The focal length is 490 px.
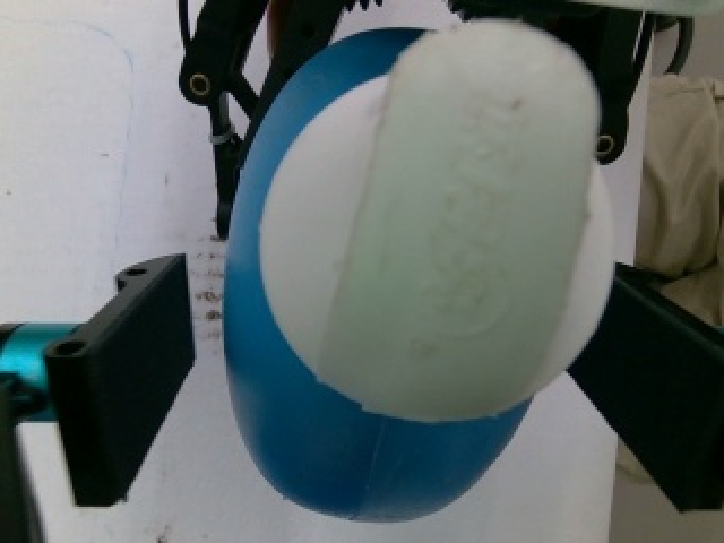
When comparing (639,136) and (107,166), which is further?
(639,136)

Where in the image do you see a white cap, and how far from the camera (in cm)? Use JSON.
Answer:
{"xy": [464, 213], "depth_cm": 6.0}

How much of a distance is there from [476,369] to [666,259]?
0.48 metres

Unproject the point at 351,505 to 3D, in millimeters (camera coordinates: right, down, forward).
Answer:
(-3, 56, 118)

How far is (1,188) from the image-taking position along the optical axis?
273 mm

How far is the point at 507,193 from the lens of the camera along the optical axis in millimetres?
59

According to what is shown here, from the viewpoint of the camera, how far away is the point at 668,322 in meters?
0.08

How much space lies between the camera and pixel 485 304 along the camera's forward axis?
2.48 inches

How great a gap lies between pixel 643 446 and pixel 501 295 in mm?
47

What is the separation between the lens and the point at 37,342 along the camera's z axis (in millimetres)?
77

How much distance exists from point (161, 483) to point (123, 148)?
0.641ft

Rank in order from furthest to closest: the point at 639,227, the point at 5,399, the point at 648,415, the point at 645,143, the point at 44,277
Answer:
the point at 639,227
the point at 645,143
the point at 44,277
the point at 648,415
the point at 5,399

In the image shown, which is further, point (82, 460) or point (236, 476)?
point (236, 476)

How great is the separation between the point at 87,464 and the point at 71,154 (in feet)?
0.85

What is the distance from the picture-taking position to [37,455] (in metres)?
0.27

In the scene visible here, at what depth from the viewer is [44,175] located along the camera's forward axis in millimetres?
274

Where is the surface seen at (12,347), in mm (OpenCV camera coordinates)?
(-57, 12, 76)

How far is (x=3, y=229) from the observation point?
10.72 inches
